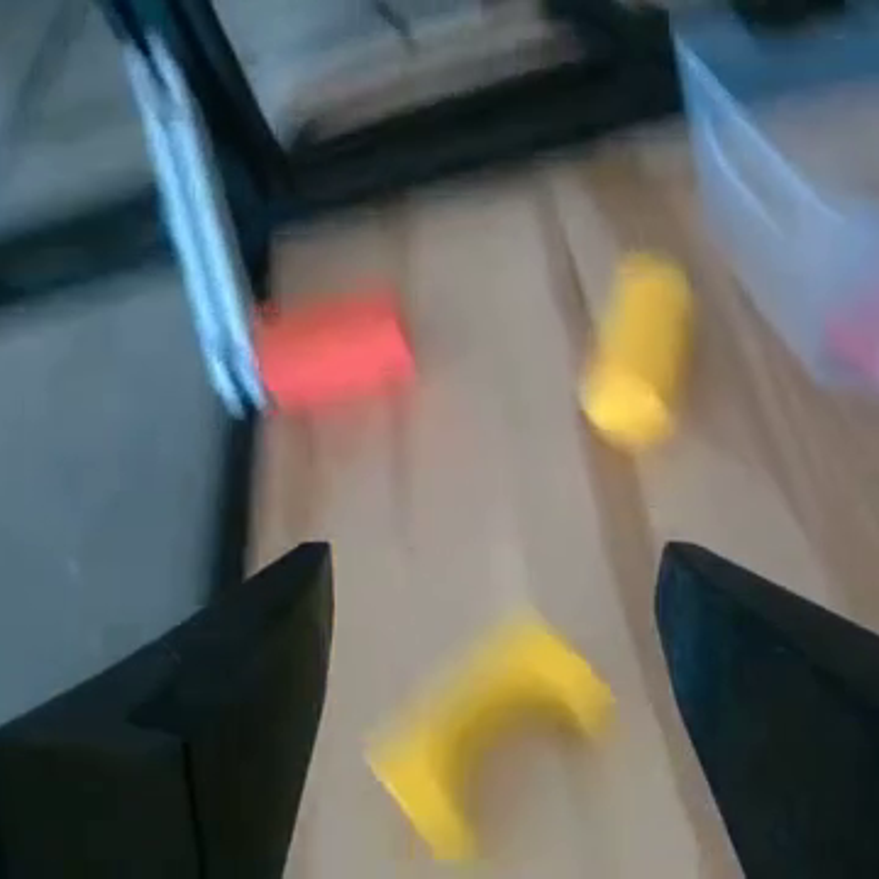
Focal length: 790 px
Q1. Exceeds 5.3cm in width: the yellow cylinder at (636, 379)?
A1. no

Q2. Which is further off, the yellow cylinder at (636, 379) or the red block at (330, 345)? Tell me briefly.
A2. That would be the red block.

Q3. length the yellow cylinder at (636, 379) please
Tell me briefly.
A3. Approximately 6.7cm.

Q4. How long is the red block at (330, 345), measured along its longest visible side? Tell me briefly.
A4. Approximately 6.3cm.

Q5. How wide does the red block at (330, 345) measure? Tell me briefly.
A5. My estimate is 4.0cm.

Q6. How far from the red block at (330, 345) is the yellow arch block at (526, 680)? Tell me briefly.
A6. I get 15.5cm.

